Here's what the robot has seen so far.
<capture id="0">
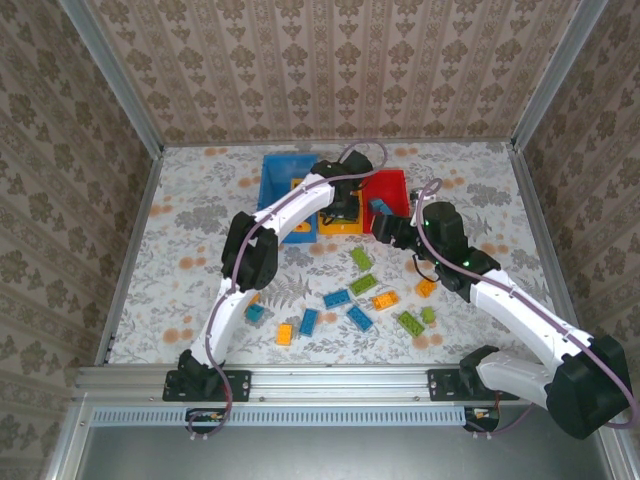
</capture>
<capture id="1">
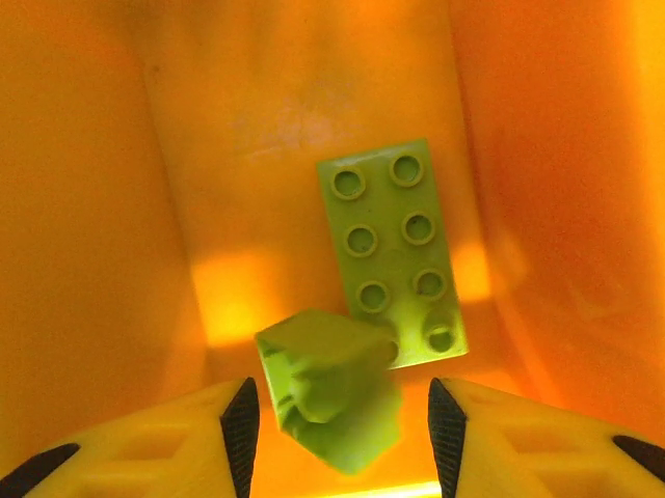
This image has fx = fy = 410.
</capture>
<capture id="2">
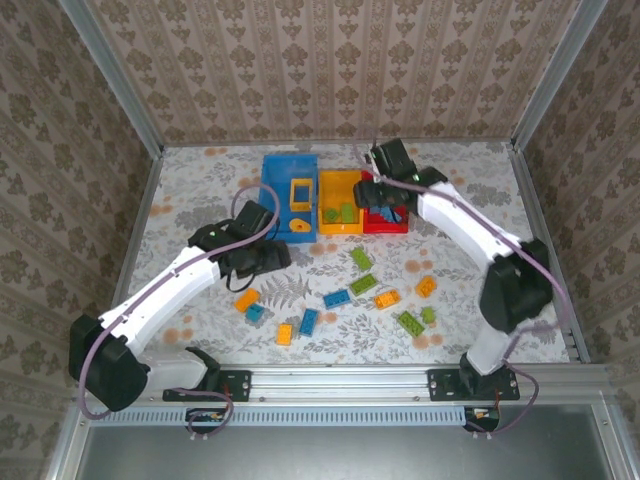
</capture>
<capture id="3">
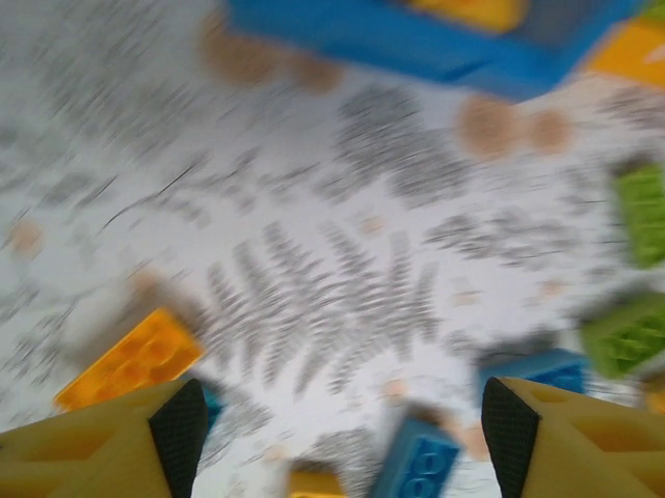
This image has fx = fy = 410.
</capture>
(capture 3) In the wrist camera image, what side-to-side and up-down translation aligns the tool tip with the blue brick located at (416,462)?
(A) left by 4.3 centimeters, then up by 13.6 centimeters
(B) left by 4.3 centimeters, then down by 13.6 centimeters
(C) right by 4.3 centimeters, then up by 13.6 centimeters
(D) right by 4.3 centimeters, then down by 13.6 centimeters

D

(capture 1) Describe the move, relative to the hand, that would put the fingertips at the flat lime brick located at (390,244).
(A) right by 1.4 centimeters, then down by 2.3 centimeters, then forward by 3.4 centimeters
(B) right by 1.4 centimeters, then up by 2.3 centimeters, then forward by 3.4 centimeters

B

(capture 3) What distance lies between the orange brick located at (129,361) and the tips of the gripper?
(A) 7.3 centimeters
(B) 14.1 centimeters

B

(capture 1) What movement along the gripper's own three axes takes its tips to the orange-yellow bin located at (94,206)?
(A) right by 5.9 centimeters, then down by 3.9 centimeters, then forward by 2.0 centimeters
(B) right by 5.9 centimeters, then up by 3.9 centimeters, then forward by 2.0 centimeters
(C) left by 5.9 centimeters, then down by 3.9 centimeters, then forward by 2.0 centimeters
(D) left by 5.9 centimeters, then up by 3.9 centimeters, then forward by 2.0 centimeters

D

